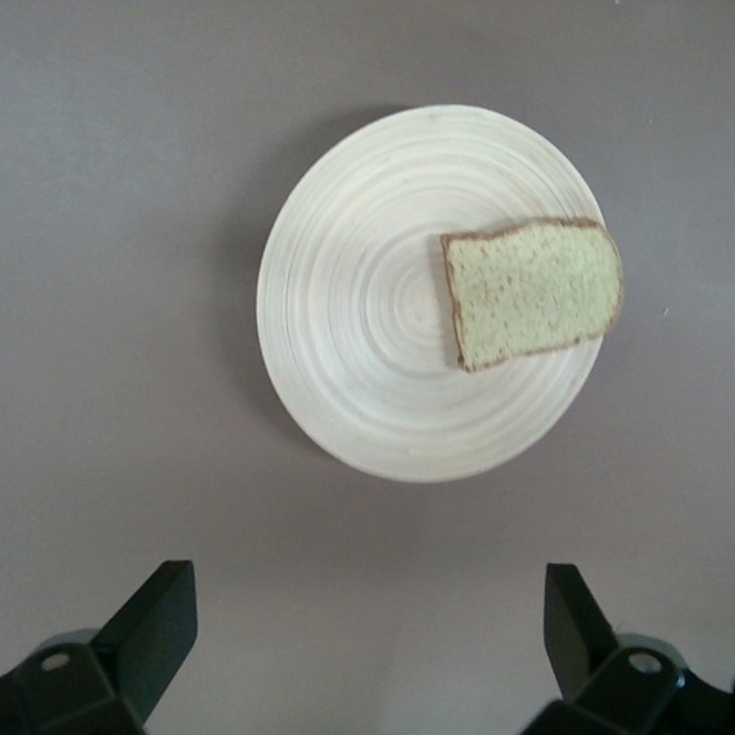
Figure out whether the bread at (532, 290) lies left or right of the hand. I'd say right.
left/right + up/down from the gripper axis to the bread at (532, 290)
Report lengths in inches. Shift 4.5 inches right and 4.0 inches up.
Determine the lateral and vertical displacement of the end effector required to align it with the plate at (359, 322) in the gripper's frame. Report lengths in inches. The gripper should go 1.2 inches left and 3.0 inches up.
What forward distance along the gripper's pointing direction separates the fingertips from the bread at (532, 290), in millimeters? 343 millimeters ahead.
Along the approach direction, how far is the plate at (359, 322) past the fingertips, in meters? Close to 0.333 meters.
